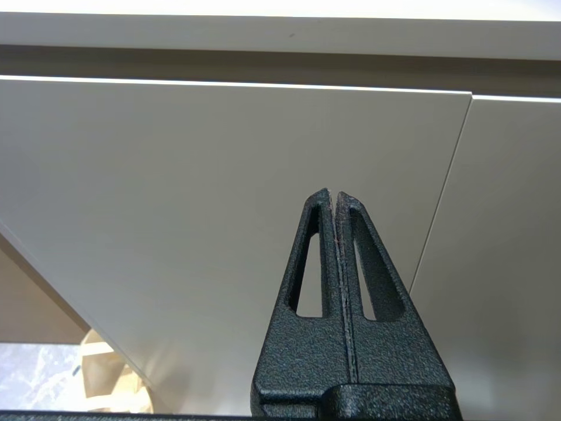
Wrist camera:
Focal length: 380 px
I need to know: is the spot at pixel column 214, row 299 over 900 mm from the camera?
No.
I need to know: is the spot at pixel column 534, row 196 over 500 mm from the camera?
No.
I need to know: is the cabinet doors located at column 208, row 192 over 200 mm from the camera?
Yes.
